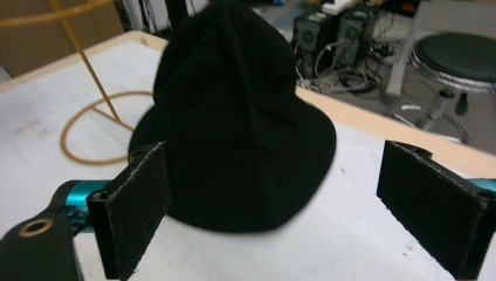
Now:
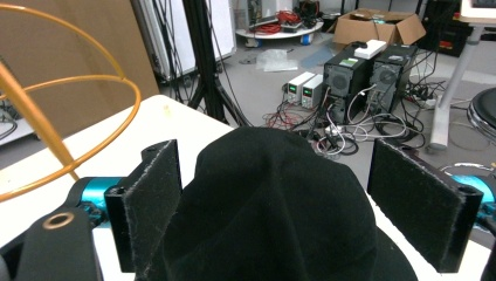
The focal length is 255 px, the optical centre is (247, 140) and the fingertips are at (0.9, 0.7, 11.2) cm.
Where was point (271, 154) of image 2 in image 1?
[223, 3]
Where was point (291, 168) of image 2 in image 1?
[236, 11]
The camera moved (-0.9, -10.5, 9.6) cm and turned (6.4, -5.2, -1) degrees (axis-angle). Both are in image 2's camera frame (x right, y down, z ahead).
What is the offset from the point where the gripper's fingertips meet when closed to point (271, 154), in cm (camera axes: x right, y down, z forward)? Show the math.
Same point in image 1: (223, 3)
Lens distortion: small
With the camera's turn undone = (223, 3) rotated by (-6.4, 5.2, 1) degrees = (249, 38)
Shift in y = 38 − 154 = -116 px
Pixels from centre = 38 − 140 = -102 px
Depth = (focal length × move down − pixels from centre × move ahead) / shift = (255 × (-10.5) − (-102) × 9.6) / (-116) = (-2677.5 − (-979.2)) / (-116) = -1698.3 / (-116) = 14.6 cm
Right of the camera = (x − centre x) × depth / focal length = (271 − 247) × 14.6 / 255 = 1.4 cm
Down from the camera = (y − centre y) × depth / focal length = (154 − 140) × 14.6 / 255 = 0.8 cm
From the fingertips = (right, down, depth) − fingertips = (1.4, 0.8, 14.6) − (0.9, 0.7, 11.2) = (0.5, 0.1, 3.4) cm
Is that point where the fingertips would close? no
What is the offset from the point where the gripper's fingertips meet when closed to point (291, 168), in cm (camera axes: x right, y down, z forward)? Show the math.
Same point in image 1: (236, 11)
Lens distortion: small
With the camera's turn undone = (236, 11) rotated by (-6.4, 5.2, 1) degrees = (261, 45)
Shift in y = 45 − 168 = -123 px
Pixels from centre = 45 − 140 = -95 px
Depth = (focal length × move down − pixels from centre × move ahead) / shift = (255 × (-10.5) − (-95) × 9.6) / (-123) = (-2677.5 − (-912)) / (-123) = -1765.5 / (-123) = 14.4 cm
Right of the camera = (x − centre x) × depth / focal length = (291 − 247) × 14.4 / 255 = 2.5 cm
Down from the camera = (y − centre y) × depth / focal length = (168 − 140) × 14.4 / 255 = 1.6 cm
From the fingertips = (right, down, depth) − fingertips = (2.5, 1.6, 14.4) − (0.9, 0.7, 11.2) = (1.6, 0.9, 3.2) cm
Is that point where the fingertips would close? no
